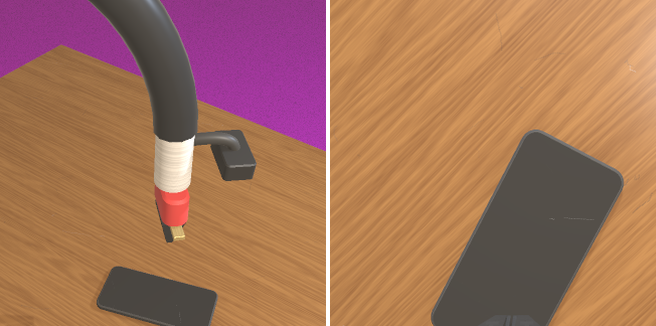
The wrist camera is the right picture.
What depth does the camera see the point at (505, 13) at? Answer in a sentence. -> Judging by eye, the point at (505, 13) is 25 centimeters from the camera.
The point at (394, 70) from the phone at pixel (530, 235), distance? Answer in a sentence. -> A straight line from the point at (394, 70) to the phone at pixel (530, 235) would be 15 centimeters long.
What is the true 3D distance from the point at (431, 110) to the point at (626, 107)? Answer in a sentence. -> The segment joining the point at (431, 110) and the point at (626, 107) has a length of 14 centimeters.
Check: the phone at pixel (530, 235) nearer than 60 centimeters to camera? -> yep
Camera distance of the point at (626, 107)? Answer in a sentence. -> The point at (626, 107) appears at a camera distance of 24 centimeters.
